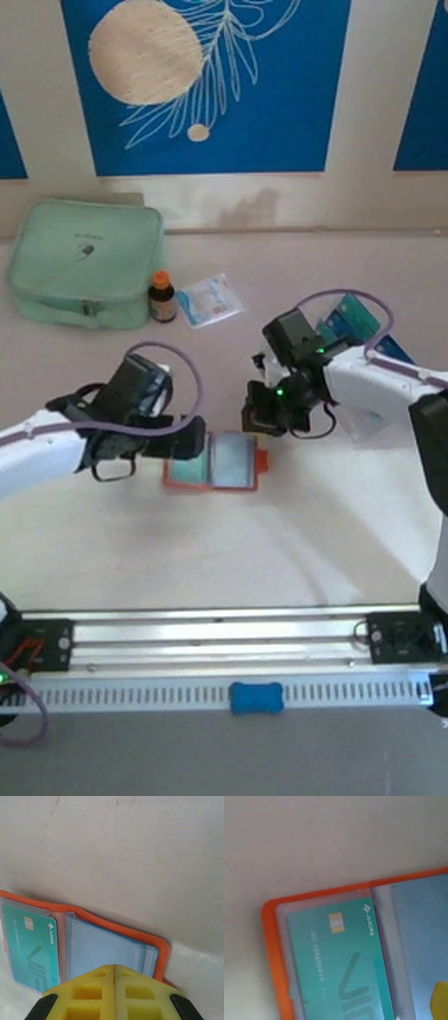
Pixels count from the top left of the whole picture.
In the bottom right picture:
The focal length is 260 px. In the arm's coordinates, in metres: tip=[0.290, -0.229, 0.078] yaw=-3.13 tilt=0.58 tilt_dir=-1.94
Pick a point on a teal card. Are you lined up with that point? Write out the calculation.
Teal card: pixel (340, 979)
Where the gripper would land: (283, 973)
Gap right in the image ≈ 0.032 m
Gap up in the image ≈ -0.005 m
Image right, in the arm's axes = (cos(yaw), sin(yaw)) = (cos(-3.13), sin(-3.13)) = (-1.000, -0.012)
Image up, in the arm's axes = (-sin(yaw), cos(yaw)) = (0.012, -1.000)
Move = gap right × image right + gap up × image up = 0.032 × (-1.000, -0.012) + (-0.005) × (0.012, -1.000) = (-0.032, 0.005) m
New position = tip + move = (0.290, -0.229) + (-0.032, 0.005) = (0.258, -0.224) m
Distance to move = √((-0.032)² + 0.005²) = 0.032 m
Lined up (within 0.02 m)? 0.032 ≥ 0.02, so no
